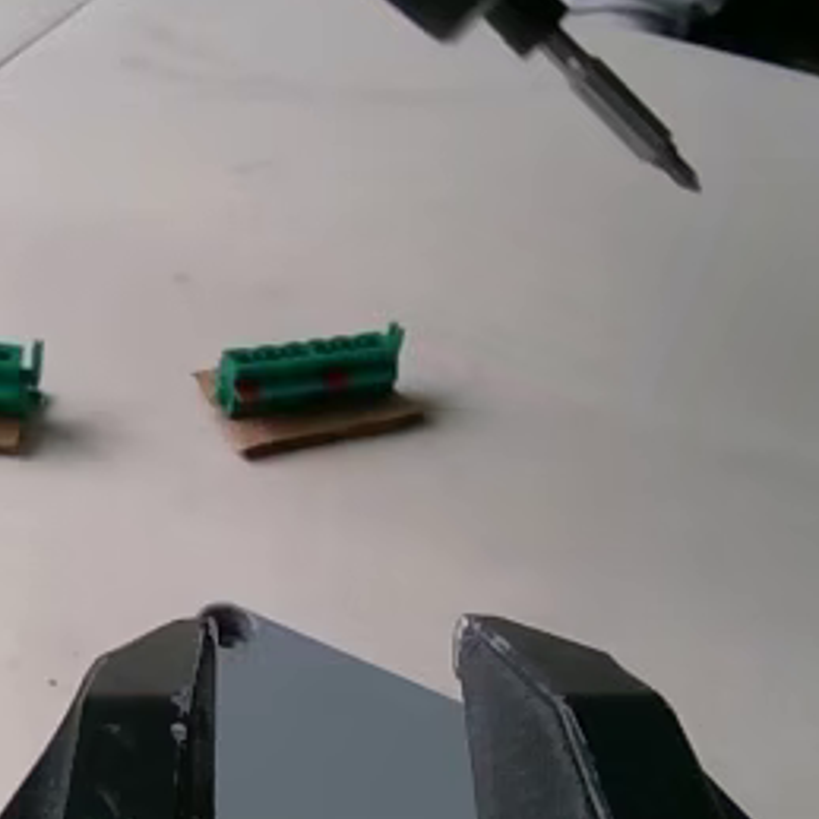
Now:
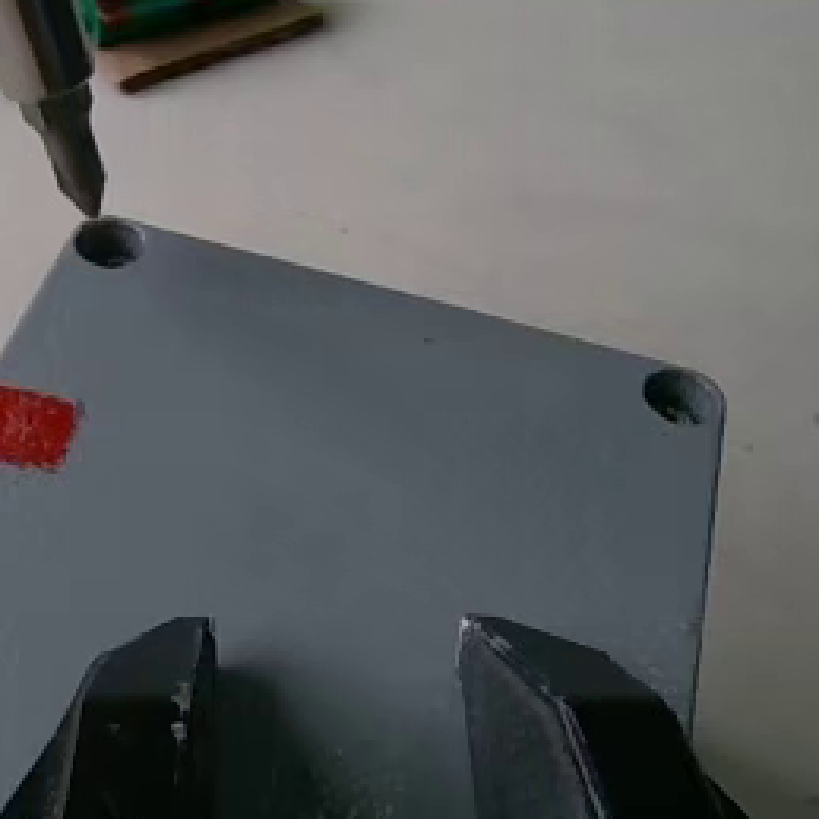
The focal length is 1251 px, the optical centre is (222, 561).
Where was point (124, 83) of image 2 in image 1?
[247, 451]
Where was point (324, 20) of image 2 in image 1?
[426, 418]
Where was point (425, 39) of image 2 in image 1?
[512, 443]
